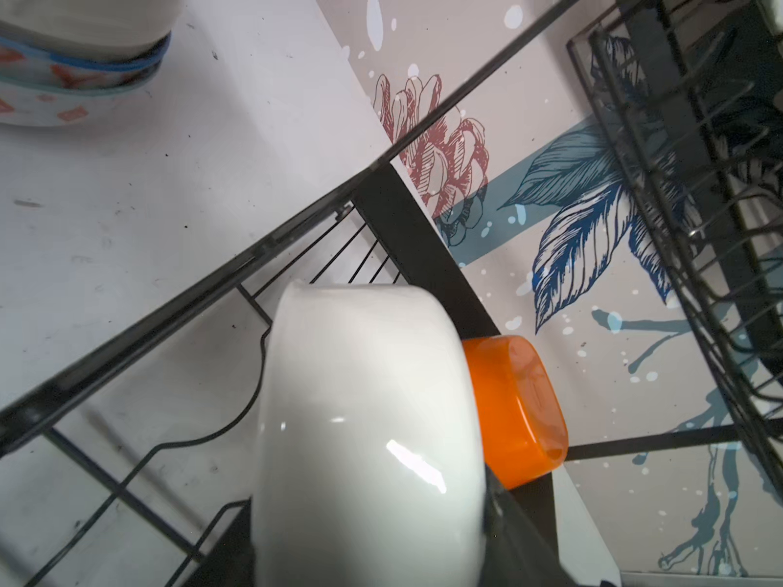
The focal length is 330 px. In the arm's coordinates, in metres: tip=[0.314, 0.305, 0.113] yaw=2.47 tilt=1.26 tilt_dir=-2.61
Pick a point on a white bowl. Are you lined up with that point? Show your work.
White bowl: at (370, 487)
Spot straight below the gripper: (210, 503)
Gap right in the image ≈ -0.024 m, after correcting for the viewing angle (in raw pixels, the point is right of the landing spot)
Gap up in the image ≈ -0.006 m, after correcting for the viewing angle (in raw pixels, the point is above the landing spot)
Image right, in the arm's axes = (cos(yaw), sin(yaw)) = (cos(2.47), sin(2.47)) = (-0.783, 0.622)
Image up, in the arm's axes = (-sin(yaw), cos(yaw)) = (-0.622, -0.783)
Move = gap right × image right + gap up × image up = -0.024 × (-0.783, 0.622) + (-0.006) × (-0.622, -0.783) = (0.023, -0.010) m
Goal = tip + move = (0.314, 0.305) + (0.023, -0.010) = (0.337, 0.295) m
Distance to move = √(0.023² + (-0.010)²) = 0.025 m
Lined up (within 0.02 m)? 0.025 ≥ 0.02, so no
